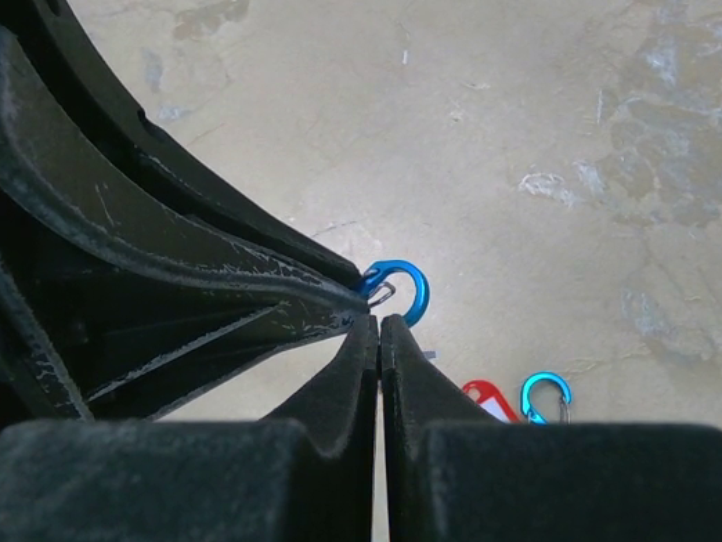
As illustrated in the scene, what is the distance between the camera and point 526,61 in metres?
0.295

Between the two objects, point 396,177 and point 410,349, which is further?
point 396,177

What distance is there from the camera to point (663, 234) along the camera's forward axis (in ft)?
0.828

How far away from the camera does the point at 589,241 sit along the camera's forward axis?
262mm

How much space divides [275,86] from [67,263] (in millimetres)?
274

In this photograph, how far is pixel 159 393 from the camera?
0.458 feet

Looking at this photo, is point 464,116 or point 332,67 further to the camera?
point 332,67

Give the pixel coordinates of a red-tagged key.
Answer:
(486, 403)

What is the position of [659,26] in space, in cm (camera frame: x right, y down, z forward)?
(15.7, -12.9, 27.6)

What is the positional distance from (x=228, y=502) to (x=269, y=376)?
0.272 m

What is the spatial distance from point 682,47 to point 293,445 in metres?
0.317

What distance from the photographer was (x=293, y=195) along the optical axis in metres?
0.319

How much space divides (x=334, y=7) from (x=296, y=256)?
0.840 ft

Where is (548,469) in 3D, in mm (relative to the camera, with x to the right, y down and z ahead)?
(11, 12, 32)

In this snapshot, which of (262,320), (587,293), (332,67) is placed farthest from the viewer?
(332,67)

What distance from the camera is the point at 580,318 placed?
0.836 ft

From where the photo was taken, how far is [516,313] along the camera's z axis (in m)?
0.265

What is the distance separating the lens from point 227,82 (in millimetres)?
355
